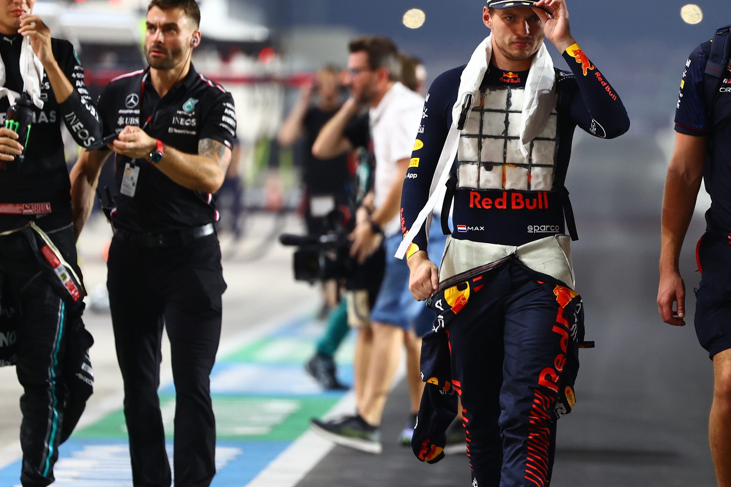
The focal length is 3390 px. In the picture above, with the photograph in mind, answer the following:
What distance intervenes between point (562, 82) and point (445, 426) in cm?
122

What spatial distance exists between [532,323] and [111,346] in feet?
52.6

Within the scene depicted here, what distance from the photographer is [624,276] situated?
42532mm

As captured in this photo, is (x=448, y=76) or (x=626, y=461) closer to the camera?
(x=448, y=76)

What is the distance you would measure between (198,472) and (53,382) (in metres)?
0.67

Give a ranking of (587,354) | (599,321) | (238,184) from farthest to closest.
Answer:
(238,184)
(599,321)
(587,354)

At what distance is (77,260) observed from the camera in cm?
1245

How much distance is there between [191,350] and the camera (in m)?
12.4

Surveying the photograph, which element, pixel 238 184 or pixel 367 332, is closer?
pixel 367 332

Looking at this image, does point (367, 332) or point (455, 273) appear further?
point (367, 332)

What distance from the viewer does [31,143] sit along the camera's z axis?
40.3ft

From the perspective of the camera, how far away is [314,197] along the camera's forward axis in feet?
82.7

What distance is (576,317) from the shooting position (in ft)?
35.7

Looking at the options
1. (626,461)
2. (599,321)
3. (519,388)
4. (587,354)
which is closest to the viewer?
(519,388)

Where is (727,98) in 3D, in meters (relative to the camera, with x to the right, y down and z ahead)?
(1.14, -0.46, 10.69)

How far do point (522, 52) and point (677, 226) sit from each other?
75 cm

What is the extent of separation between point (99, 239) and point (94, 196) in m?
44.9

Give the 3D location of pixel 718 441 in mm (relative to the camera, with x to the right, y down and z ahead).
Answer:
(1128, 631, 10832)

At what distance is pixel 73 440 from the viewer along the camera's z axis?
56.8ft

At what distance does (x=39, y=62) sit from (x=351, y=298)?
630cm

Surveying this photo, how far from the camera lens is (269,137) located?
61804 mm

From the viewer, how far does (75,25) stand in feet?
122

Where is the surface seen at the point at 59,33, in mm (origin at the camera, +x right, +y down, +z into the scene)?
(-3036, -2079, 33632)
